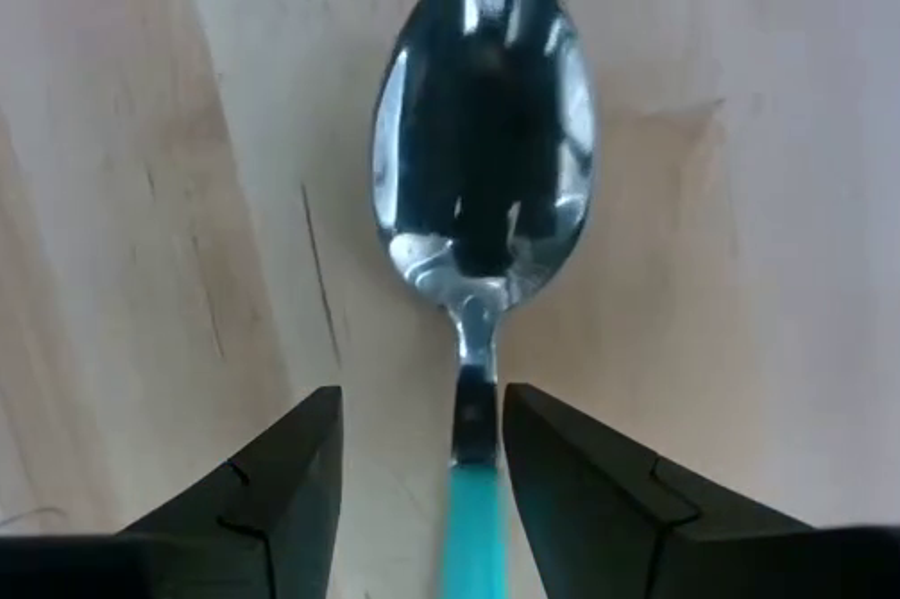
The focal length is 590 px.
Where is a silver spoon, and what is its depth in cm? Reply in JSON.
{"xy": [483, 109], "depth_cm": 9.2}
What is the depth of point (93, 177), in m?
0.12
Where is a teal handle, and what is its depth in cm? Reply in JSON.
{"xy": [473, 592], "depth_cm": 11.0}
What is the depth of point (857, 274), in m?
0.11
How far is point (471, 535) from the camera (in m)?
0.11
